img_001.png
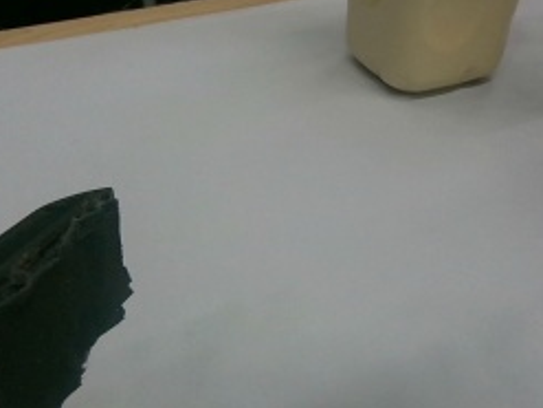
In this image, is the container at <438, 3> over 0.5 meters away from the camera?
No
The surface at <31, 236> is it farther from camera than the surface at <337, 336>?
No
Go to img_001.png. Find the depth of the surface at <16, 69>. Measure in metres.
0.334 meters
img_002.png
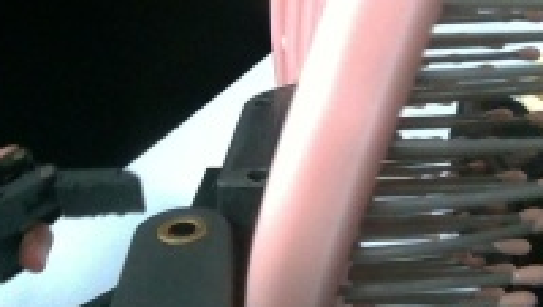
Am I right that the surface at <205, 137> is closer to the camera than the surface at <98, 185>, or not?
No
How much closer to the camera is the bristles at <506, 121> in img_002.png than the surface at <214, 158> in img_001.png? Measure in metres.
0.172 meters
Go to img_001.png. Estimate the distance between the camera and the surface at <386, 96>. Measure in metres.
0.286 meters
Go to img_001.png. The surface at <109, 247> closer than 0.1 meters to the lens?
Yes
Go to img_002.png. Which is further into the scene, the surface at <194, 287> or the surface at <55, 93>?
The surface at <55, 93>
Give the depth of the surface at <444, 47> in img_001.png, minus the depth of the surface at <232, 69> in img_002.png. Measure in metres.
-1.092 meters
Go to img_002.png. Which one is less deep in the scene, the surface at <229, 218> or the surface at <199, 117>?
The surface at <229, 218>
